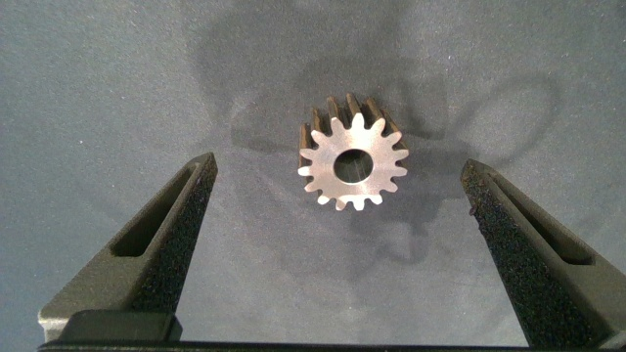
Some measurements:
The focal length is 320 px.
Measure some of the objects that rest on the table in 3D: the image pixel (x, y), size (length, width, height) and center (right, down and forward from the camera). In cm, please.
1. metal gear: [353, 154], [4.1, 3.9, 2.5], [1.5, -1.2, 13.1] cm

